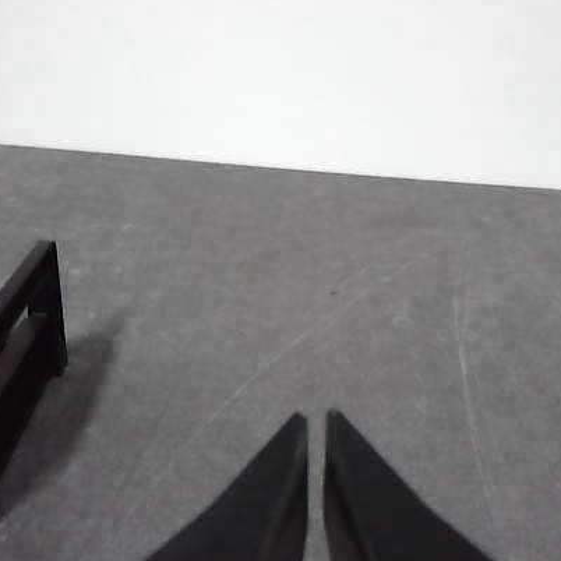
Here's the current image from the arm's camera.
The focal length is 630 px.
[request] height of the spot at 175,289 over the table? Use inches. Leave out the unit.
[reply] 0.0
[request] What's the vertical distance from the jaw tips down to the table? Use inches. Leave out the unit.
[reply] 5.6
